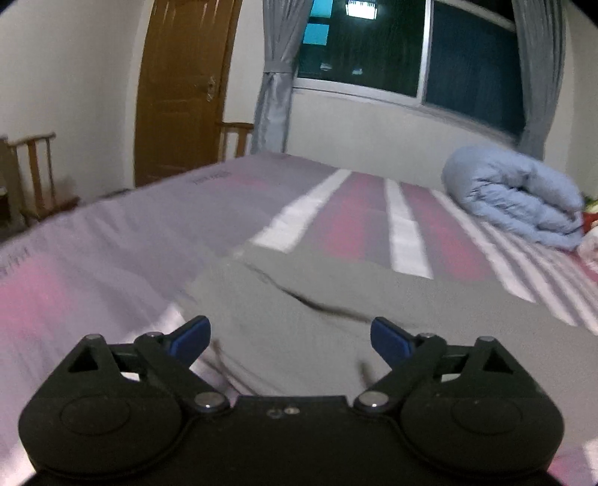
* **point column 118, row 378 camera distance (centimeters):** 5.9
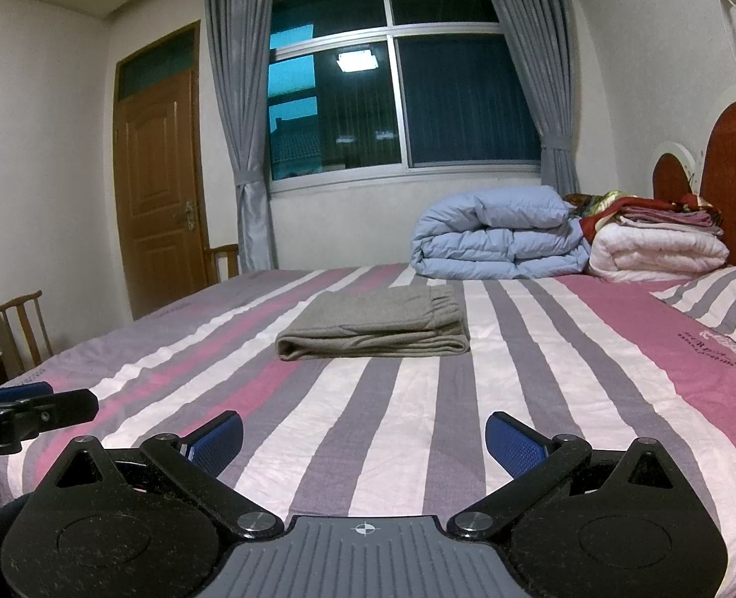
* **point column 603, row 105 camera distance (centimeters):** 154.1
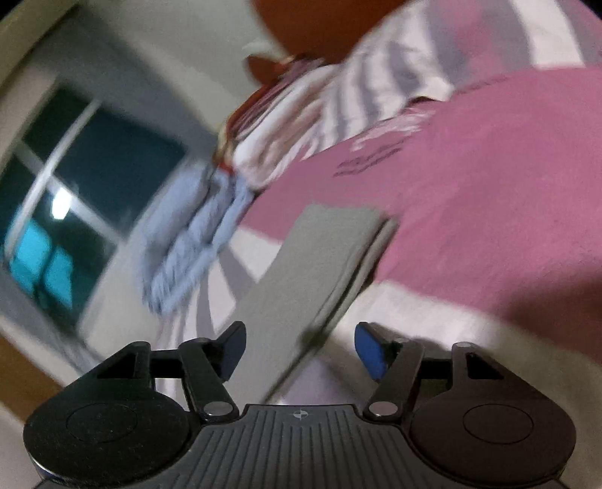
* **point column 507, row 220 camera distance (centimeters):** 11.9
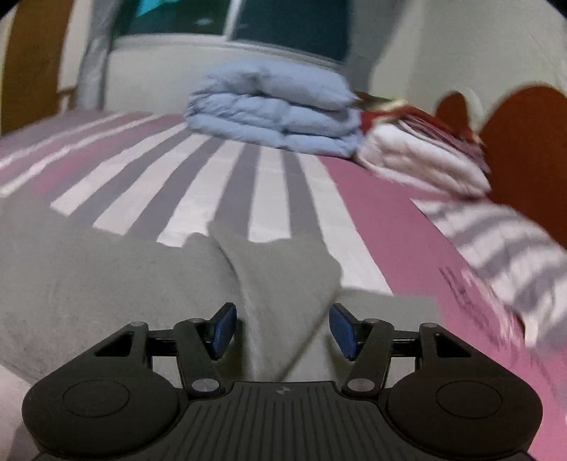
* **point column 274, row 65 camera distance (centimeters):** 61.4
